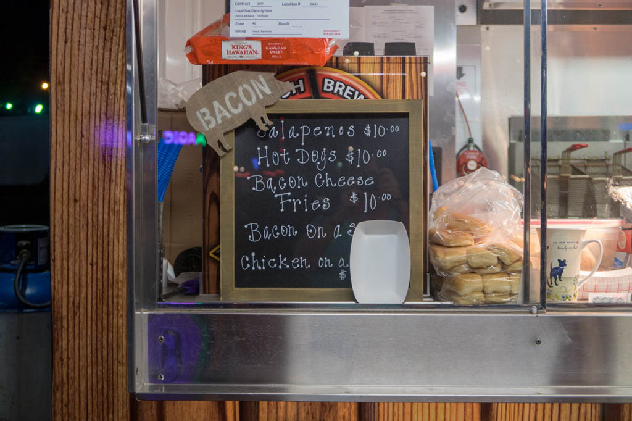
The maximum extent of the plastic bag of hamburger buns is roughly 218 mm.
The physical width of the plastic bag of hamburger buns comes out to 148 mm.
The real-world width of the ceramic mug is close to 85 mm.
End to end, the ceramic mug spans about 120 mm.
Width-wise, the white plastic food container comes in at 99 mm.
